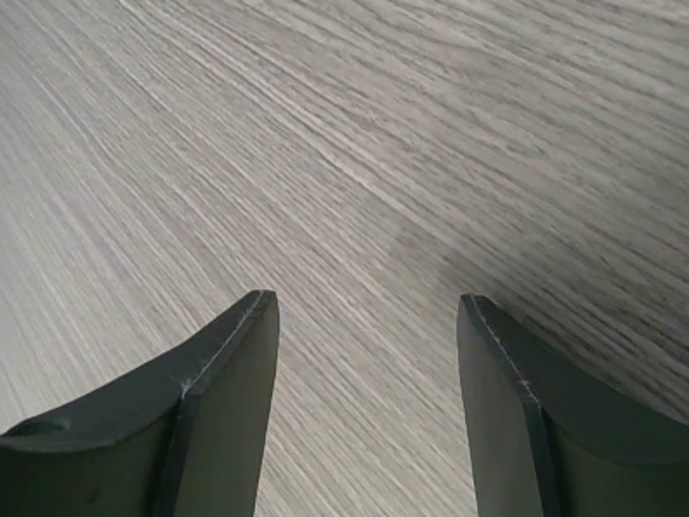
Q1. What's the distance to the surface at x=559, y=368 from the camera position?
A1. 10.0 centimetres

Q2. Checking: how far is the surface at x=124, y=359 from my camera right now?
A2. 29.8 centimetres

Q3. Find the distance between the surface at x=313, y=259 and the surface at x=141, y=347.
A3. 12.1 centimetres

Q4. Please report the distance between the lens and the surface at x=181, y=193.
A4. 24.8 centimetres

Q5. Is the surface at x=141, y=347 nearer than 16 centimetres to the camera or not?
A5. nope

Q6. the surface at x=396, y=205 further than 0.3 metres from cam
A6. nope

